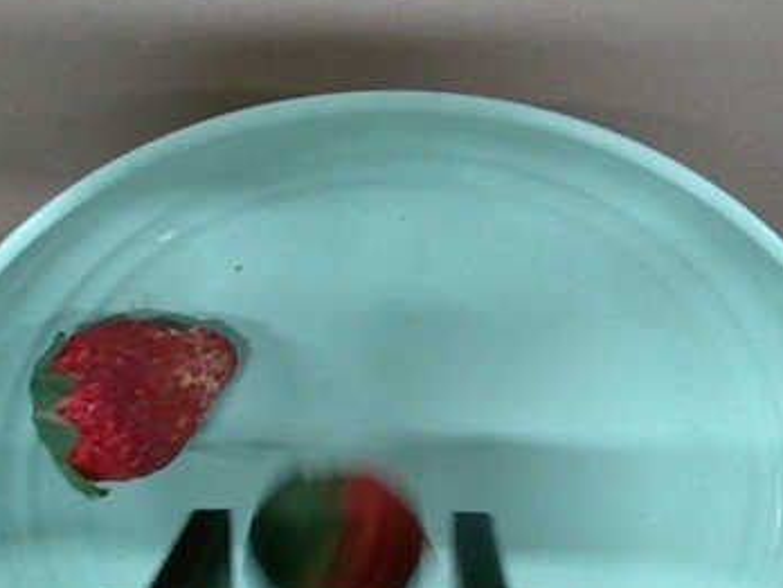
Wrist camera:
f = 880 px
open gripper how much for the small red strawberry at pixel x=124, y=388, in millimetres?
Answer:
37 millimetres
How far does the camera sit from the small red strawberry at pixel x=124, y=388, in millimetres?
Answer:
152 millimetres
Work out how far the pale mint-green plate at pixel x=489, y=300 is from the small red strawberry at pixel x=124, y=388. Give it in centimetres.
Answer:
7.0 centimetres
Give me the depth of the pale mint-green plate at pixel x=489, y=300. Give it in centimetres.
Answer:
17.3 centimetres
